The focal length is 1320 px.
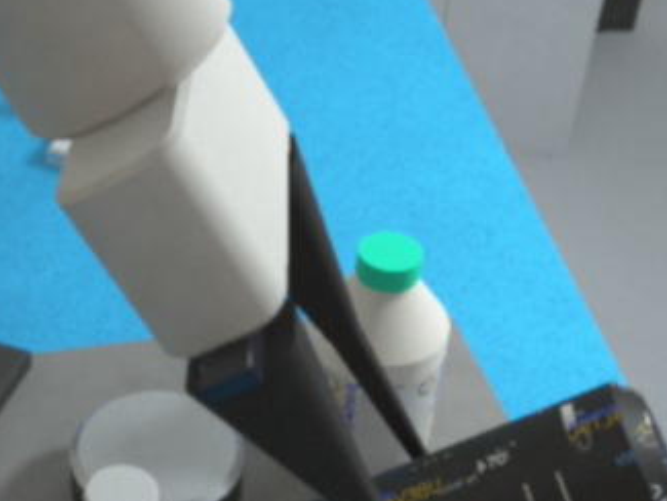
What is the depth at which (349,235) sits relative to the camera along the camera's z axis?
84.4cm

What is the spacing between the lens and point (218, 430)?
64.6 centimetres

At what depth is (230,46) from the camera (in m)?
0.355

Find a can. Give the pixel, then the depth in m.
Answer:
(173, 456), 0.628 m

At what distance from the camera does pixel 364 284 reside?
1.993 ft

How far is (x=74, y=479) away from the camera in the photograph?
0.619 meters

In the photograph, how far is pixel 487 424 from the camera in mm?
718

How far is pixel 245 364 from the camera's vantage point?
0.291 m

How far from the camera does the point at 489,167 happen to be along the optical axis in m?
0.922
